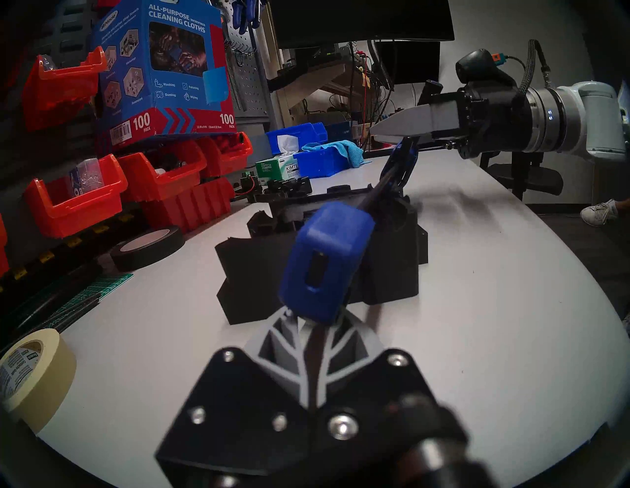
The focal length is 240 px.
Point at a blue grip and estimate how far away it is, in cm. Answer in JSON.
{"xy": [331, 243], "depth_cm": 8.6}
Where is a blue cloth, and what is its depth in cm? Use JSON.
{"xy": [348, 149], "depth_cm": 69.5}
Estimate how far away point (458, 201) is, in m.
0.304
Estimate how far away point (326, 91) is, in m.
1.609
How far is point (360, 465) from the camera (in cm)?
4.4
